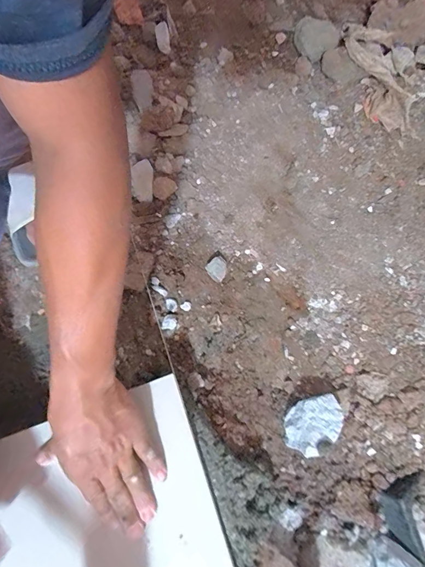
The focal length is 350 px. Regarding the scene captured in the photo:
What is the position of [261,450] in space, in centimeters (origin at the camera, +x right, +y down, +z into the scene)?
(5.8, 19.6, 41.7)

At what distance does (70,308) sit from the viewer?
27.0 centimetres

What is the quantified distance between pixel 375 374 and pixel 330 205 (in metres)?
0.238

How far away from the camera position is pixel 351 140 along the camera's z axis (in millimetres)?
497

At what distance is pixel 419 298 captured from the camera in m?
0.451

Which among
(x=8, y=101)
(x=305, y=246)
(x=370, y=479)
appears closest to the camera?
(x=8, y=101)

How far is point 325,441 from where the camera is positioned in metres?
0.395

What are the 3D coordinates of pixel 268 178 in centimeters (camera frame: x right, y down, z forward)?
(8.6, -16.0, 51.7)

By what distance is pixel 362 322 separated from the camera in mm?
452

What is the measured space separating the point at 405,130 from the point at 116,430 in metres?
0.543

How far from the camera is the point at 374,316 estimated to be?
1.483 feet

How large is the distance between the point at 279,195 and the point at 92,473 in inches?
16.32

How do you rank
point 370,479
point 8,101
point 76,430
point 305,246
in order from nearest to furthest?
point 8,101 < point 76,430 < point 370,479 < point 305,246

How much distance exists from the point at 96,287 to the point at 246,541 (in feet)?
0.974

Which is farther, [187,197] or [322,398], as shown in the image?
[187,197]

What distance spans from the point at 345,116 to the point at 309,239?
196 millimetres

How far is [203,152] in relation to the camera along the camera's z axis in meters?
0.535

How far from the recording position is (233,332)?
46.0 cm

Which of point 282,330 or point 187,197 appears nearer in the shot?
point 282,330

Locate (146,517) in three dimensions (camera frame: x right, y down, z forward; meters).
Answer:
(-0.064, 0.229, 0.353)

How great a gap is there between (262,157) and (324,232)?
0.148 m

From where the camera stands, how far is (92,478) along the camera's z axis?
338 millimetres
